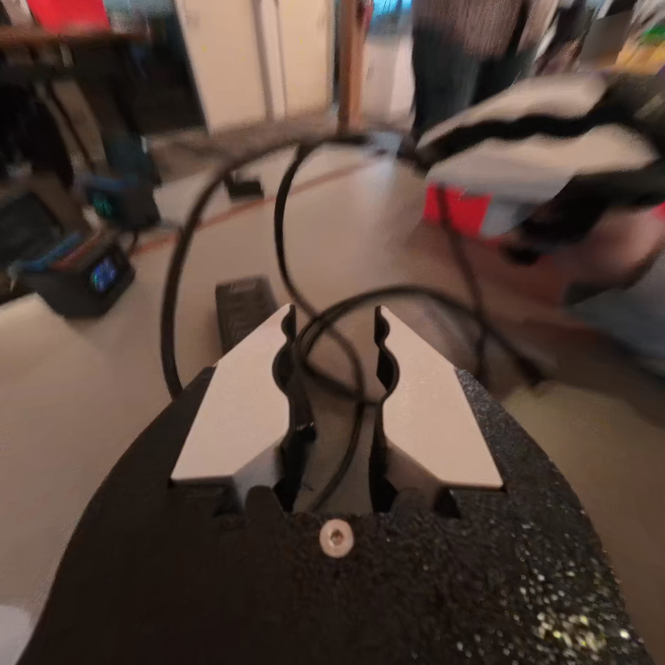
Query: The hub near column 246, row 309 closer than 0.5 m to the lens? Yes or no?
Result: yes
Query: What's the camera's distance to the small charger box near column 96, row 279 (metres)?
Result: Depth: 0.263 m.
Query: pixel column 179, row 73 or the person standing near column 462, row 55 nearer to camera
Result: Pretty sure it's the person standing near column 462, row 55.
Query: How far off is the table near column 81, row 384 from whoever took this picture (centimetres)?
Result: The camera is 22.4 cm from the table near column 81, row 384.
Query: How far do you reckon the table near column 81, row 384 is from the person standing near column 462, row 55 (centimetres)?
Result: I'd say 140.0 cm.
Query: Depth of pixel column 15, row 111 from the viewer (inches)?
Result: 41.4 in from the camera.
